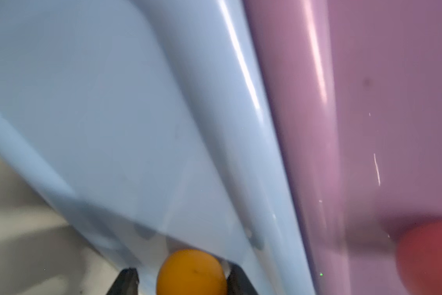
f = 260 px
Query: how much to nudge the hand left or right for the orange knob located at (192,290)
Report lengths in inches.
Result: 0.1in right.
